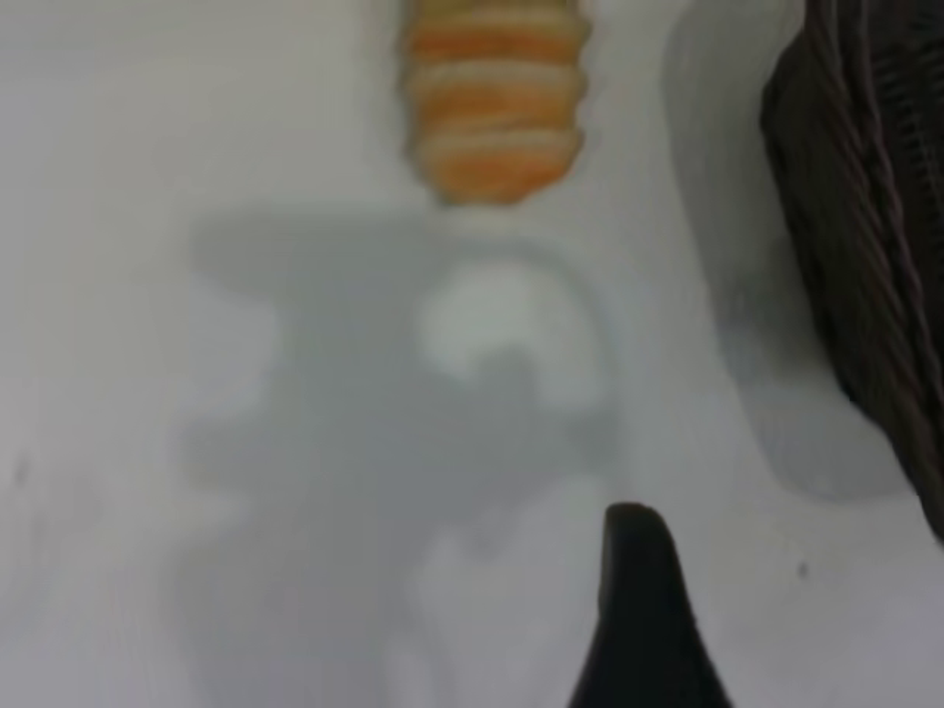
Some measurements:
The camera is 0.340 meters above the work surface.
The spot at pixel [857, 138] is 0.098 meters above the work surface.
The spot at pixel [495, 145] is 0.037 meters above the work surface.
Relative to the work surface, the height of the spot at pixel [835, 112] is 0.095 meters.
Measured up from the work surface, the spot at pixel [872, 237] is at 0.099 meters.
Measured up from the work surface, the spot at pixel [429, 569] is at 0.000 meters.
